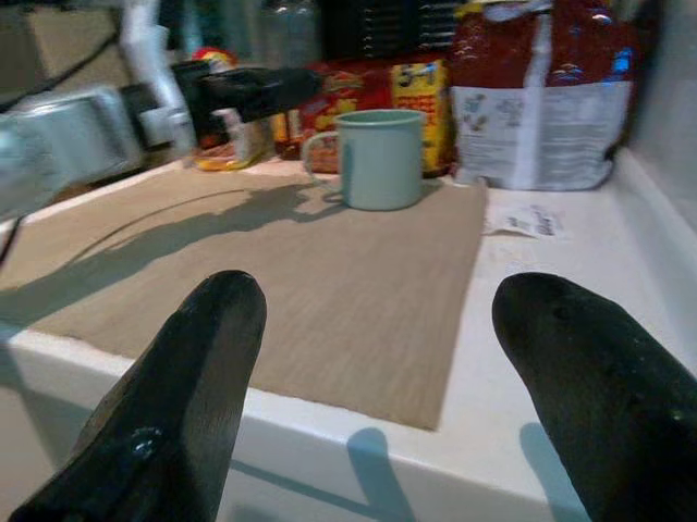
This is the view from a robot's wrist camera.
**Question:** Tell me if the point at (230,73) is nearer to the camera than 20 centimetres. Write 1 for yes and 0 for no.
**Answer:** 0

**Question:** Order the point at (323,485) and the point at (521,257) by distance to the camera: which is closest?
**Answer:** the point at (323,485)

**Question:** is the camera less than 70 centimetres away from the point at (660,200)
Write 1 for yes and 0 for no.
**Answer:** 1

**Question:** How much distance lies between the point at (671,179) and the point at (230,73), point to point? A rough figure will do. Write numbers in words.
**Answer:** thirty centimetres

**Question:** Camera distance of the point at (551,361)? A rough figure will do. Write numbers in words.
**Answer:** eight centimetres

**Question:** How far back from the lens is the point at (512,16)? A rough figure will do. Write numbers in words.
**Answer:** forty centimetres

**Question:** For this image, determine the depth of the point at (671,179). A rough figure will do. Write numbers in words.
**Answer:** twenty-nine centimetres

